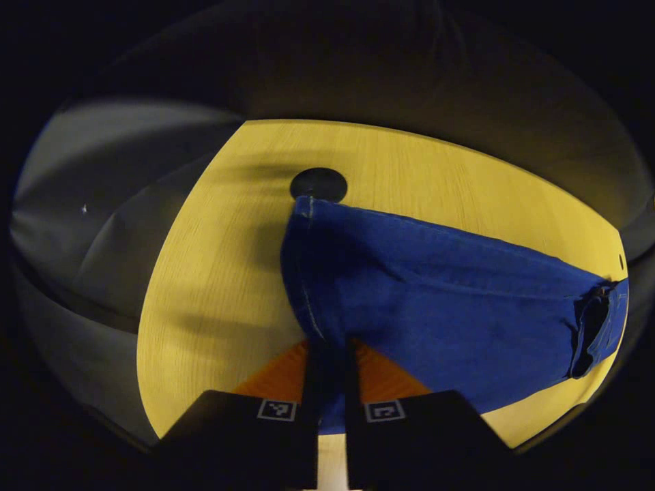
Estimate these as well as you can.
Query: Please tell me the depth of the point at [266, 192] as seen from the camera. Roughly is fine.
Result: approx. 21 centimeters
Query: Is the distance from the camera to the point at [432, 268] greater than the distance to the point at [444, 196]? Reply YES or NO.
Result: NO
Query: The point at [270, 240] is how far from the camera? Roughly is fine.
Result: approx. 19 centimeters
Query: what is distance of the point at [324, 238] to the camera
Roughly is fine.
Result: approx. 18 centimeters
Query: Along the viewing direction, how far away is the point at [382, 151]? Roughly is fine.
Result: approx. 23 centimeters
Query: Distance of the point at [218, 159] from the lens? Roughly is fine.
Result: approx. 23 centimeters
